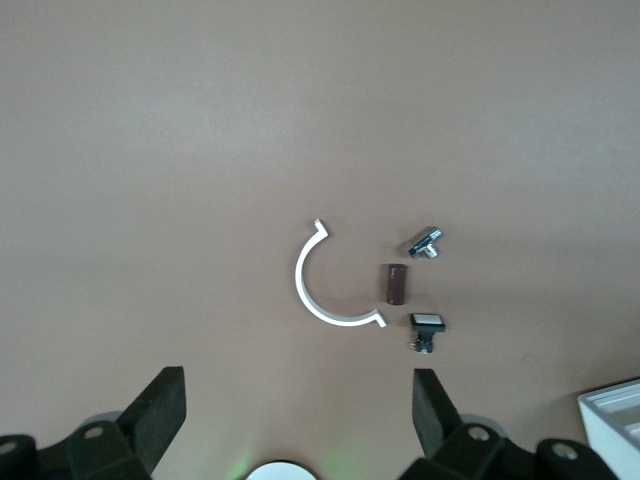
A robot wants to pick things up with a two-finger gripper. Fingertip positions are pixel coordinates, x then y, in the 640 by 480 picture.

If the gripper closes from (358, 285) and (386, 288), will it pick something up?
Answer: No

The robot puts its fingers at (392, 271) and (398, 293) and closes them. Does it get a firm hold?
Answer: No

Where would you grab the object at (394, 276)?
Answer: [[381, 282], [409, 283]]

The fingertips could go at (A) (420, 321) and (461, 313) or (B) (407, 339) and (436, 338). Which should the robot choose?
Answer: B

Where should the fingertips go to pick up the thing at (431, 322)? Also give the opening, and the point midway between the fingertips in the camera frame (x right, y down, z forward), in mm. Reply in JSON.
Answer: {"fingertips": [[405, 329], [447, 324]], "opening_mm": 67, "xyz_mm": [168, 134, 630]}

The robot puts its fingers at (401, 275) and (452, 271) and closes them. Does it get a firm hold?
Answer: No

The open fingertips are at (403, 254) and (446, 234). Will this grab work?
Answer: Yes

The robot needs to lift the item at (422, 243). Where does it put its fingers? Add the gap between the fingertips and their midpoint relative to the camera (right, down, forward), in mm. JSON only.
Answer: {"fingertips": [[415, 232], [438, 257]], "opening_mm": 55, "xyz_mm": [163, 1, 608]}

